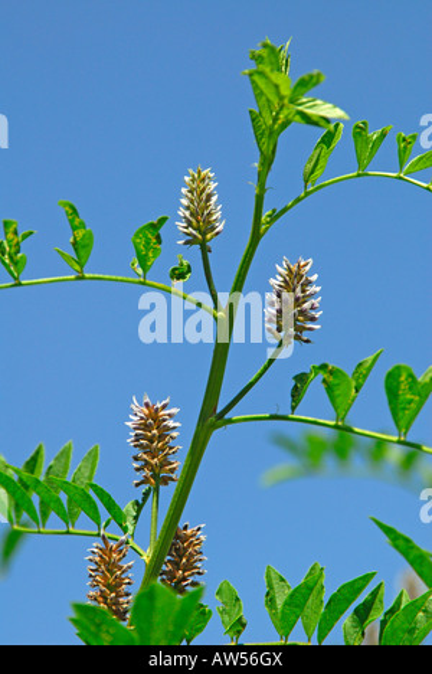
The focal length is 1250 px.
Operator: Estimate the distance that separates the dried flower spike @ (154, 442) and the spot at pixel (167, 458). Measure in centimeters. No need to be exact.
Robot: 1 centimeter
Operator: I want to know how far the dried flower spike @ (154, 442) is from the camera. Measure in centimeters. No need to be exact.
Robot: 66 centimeters
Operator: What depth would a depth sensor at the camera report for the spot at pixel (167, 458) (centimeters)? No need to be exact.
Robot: 65 centimeters
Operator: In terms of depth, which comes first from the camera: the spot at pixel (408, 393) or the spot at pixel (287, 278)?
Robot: the spot at pixel (408, 393)
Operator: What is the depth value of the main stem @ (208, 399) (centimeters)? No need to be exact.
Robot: 61 centimeters
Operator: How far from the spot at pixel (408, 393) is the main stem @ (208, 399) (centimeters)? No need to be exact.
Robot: 11 centimeters
